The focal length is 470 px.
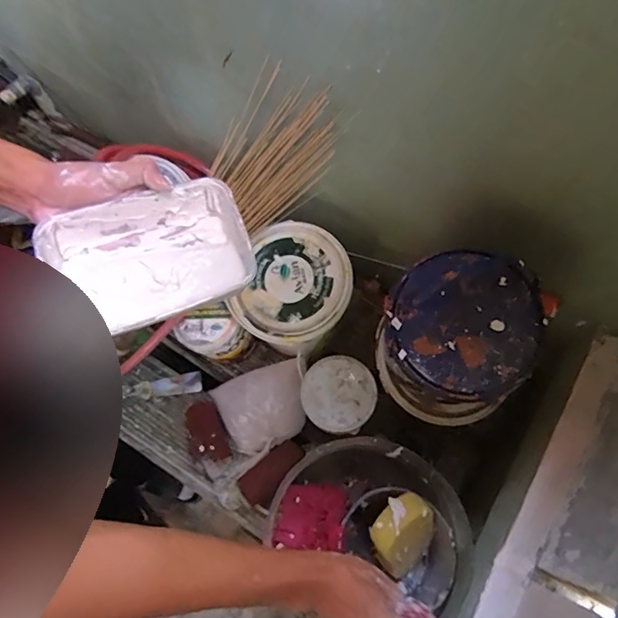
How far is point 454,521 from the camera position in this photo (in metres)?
0.579

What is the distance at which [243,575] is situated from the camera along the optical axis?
1.353ft

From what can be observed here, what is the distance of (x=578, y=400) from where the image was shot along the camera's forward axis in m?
0.579

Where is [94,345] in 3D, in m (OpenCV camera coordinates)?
(-0.364, 0.062, 0.800)

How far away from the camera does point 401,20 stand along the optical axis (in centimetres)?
41.9

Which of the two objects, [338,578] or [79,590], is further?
[338,578]

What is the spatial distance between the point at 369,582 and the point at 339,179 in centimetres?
51.8

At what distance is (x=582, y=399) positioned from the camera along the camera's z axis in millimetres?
575

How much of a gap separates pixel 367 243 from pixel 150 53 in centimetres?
41.2

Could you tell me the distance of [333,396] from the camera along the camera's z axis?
0.670 metres

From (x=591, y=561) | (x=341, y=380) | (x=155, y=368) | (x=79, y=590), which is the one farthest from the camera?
(x=155, y=368)

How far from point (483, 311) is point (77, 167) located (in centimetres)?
39.5

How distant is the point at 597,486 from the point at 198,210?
0.478m

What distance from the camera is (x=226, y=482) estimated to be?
0.751 metres

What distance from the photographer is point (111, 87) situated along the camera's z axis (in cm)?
81.6

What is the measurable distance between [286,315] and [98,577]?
0.390 m

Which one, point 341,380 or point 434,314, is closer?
point 434,314

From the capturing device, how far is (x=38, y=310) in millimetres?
839

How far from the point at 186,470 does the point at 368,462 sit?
306 millimetres

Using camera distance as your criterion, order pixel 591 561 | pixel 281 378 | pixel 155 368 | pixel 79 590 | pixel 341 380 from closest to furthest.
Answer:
pixel 79 590 < pixel 591 561 < pixel 341 380 < pixel 281 378 < pixel 155 368

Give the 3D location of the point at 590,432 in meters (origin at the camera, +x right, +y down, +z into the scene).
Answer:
(0.319, 0.140, 0.534)

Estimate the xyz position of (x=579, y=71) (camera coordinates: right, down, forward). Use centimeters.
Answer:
(23.7, -20.8, 41.3)

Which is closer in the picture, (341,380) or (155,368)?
(341,380)
